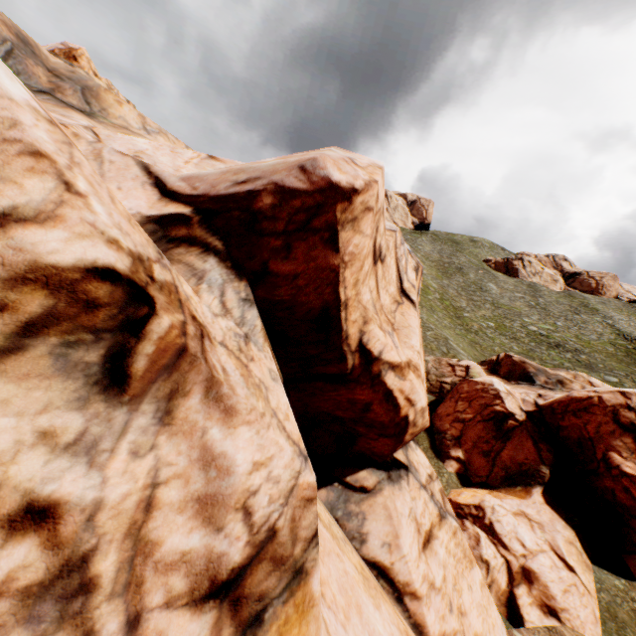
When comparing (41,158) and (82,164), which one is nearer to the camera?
(41,158)

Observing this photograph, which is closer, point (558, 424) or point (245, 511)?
point (245, 511)

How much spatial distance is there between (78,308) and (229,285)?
2.91m

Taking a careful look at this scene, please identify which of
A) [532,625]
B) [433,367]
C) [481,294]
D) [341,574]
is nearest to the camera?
[341,574]

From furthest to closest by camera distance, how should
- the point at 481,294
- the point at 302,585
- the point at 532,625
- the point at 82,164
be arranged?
the point at 481,294, the point at 532,625, the point at 302,585, the point at 82,164

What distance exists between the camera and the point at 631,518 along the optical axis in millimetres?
14227

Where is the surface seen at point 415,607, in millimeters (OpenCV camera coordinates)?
(2597, 7686, 8438)

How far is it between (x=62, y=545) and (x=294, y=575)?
313cm

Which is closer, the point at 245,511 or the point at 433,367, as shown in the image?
the point at 245,511

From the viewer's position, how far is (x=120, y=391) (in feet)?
12.1

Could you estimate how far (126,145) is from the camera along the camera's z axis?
9.09 m

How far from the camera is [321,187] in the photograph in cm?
612

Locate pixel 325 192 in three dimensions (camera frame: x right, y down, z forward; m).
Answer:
(0.14, -2.41, 6.09)

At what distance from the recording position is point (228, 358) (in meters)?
5.19

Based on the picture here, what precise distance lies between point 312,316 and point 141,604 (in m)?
5.14

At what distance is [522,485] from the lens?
16.0 meters

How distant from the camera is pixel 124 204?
5.92m

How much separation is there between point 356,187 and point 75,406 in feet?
19.0

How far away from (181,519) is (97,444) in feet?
4.56

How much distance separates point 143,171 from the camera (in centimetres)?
638

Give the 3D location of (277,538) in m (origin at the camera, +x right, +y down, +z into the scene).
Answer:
(-0.61, 3.32, 4.80)

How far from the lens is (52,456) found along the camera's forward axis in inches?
127

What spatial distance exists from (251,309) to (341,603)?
17.8 ft
